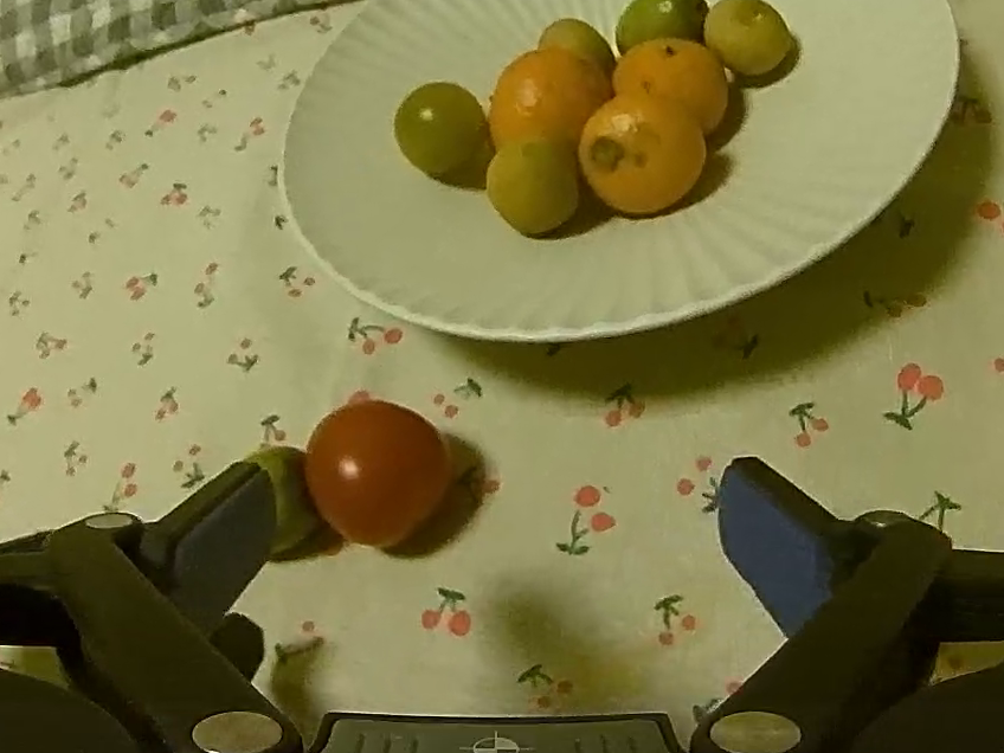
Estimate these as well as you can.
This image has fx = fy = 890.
The red tomato near <375, 457> is how far from the white plate near <823, 147> in cm? A rough figure will do. -> 14 cm
open gripper how much for the red tomato in cm? A rough figure will do. -> 4 cm
What is the depth value of the white plate in cm? A rough figure will do. -> 23 cm
Give the depth of the red tomato relative to the camera. Use cm. A rough figure will do. -> 21 cm
